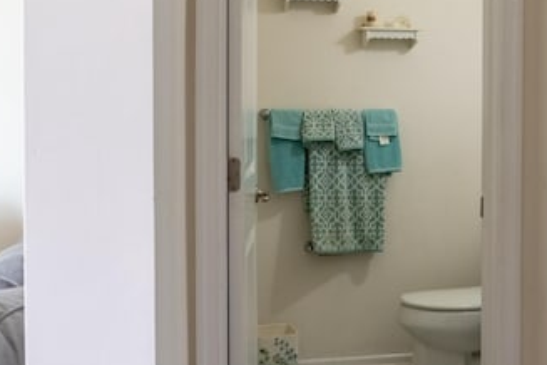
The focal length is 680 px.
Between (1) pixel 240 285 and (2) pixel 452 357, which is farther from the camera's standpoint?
(2) pixel 452 357

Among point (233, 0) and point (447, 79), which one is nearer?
point (233, 0)

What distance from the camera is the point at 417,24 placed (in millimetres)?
3253

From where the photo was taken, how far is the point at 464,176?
3309 mm

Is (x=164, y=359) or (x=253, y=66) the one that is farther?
(x=253, y=66)

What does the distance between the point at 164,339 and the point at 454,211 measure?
260 cm

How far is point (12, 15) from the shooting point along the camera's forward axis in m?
2.99

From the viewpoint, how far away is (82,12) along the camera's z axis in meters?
0.81

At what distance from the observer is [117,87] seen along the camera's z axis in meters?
0.81

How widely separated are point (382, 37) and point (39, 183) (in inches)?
103

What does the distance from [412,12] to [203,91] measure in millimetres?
1937

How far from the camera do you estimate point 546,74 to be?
1673mm

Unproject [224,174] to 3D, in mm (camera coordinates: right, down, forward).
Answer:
(-112, -19, 1668)

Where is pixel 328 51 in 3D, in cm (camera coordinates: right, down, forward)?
(27, -63, 323)

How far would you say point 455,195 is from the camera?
3.31 metres

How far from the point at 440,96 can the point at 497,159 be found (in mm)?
1582

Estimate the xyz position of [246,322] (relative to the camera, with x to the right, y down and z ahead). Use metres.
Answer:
(-0.07, 0.38, 1.87)

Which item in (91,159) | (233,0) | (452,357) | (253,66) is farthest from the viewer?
(452,357)

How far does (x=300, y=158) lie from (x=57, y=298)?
2.40 meters

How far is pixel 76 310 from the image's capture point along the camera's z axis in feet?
2.71

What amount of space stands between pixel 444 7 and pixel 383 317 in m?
1.57

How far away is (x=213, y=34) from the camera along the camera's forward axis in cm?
161

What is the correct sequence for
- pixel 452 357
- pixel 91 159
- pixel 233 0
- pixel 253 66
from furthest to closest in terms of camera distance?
pixel 452 357, pixel 253 66, pixel 233 0, pixel 91 159
